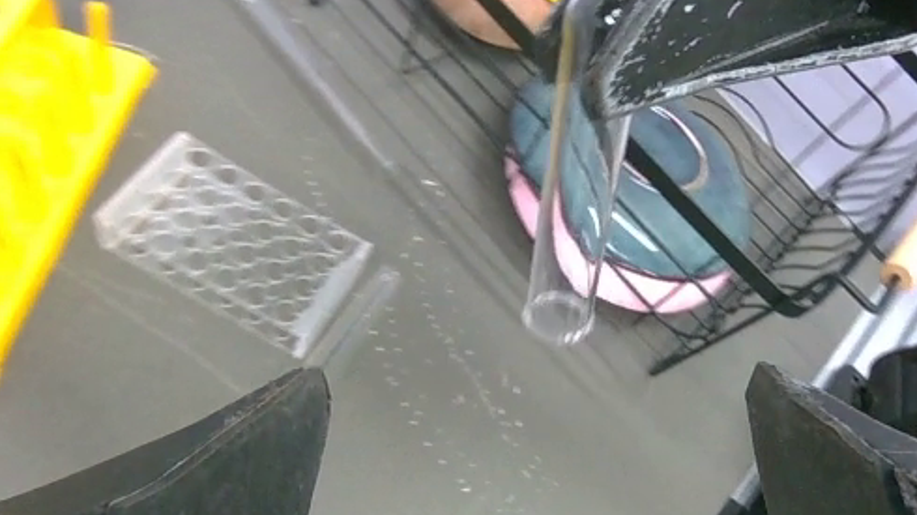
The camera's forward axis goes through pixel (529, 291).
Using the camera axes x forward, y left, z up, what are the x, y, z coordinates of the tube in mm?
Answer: (178, -14, 36)
